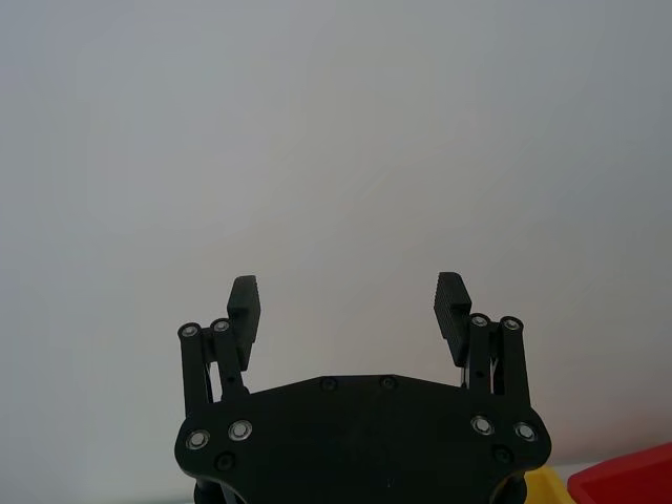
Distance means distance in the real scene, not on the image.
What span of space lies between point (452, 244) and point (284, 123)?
0.615ft

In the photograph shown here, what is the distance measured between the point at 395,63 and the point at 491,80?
8.6cm

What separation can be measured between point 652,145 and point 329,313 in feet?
1.110

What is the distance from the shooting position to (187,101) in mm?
346

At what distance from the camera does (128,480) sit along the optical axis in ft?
1.490

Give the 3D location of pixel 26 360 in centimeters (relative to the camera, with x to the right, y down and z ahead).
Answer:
(-30.1, 10.4, 39.9)

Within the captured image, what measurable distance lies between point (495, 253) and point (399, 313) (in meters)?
0.107

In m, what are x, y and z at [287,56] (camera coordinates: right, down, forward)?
(-0.040, -0.164, 0.341)

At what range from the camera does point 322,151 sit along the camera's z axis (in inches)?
14.19

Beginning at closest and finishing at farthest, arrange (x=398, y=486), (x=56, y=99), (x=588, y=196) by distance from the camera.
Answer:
1. (x=398, y=486)
2. (x=56, y=99)
3. (x=588, y=196)

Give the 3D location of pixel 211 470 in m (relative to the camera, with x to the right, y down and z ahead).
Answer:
(-0.028, 0.050, 0.094)

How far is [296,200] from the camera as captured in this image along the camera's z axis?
1.210 feet

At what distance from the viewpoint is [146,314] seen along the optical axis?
388mm

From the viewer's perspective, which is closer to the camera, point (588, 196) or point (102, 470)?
point (588, 196)

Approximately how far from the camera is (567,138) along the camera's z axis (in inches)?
14.63

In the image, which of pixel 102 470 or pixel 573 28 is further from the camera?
pixel 102 470

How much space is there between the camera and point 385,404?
0.357 feet

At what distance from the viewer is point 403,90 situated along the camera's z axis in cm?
35.2

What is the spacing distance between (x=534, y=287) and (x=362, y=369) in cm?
18.9

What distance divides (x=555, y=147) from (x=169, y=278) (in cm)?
37.3

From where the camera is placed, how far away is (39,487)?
45.0 cm

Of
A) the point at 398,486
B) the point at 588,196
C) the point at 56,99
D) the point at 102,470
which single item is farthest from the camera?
the point at 102,470
